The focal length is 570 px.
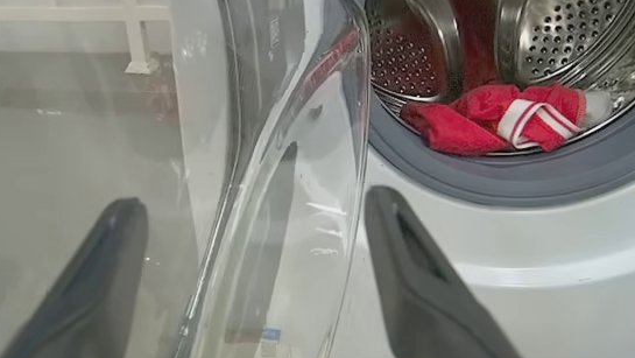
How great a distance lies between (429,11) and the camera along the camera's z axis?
2.425ft

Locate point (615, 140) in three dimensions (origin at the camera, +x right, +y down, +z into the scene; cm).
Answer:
(24.6, -3.3, 49.2)

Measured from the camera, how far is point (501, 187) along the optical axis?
1.626 feet

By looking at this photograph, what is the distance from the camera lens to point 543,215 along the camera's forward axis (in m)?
0.510

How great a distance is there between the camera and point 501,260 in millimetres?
535

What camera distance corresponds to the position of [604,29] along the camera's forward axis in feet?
2.374

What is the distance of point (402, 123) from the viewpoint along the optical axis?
49.1 centimetres

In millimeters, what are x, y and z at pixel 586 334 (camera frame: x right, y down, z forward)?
(242, 138, 556)

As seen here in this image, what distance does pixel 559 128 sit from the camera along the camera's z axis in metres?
0.519

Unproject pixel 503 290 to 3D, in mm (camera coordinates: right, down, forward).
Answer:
(162, 96, 532)

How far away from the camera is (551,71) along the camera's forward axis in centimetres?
76.0

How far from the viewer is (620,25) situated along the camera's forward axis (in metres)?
0.712
